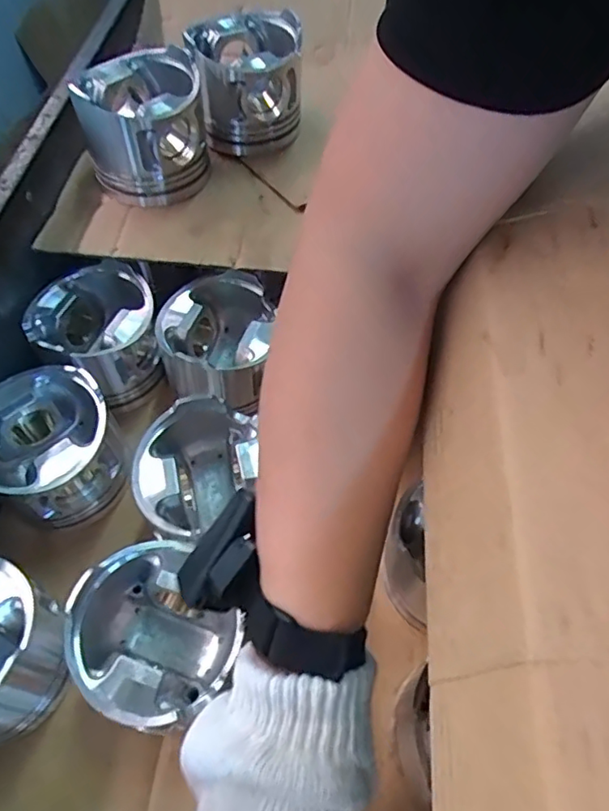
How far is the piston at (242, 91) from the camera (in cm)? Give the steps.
Edge pixels: (242, 11), (242, 157)
Actual span ≈ 15.0 cm
Span in pixels = 157 - 11 = 146 px
Focal length ≈ 570 px
Depth = focal length * actual span / span in pixels = 570 * 15.0 / 146 = 58.6 cm
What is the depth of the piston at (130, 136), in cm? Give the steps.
Edge pixels: (124, 54), (174, 203)
Actual span ≈ 15.0 cm
Span in pixels = sqrt((174 - 124)^2 + (203 - 54)^2) = 157 px
Depth = focal length * actual span / span in pixels = 570 * 15.0 / 157 = 54.5 cm
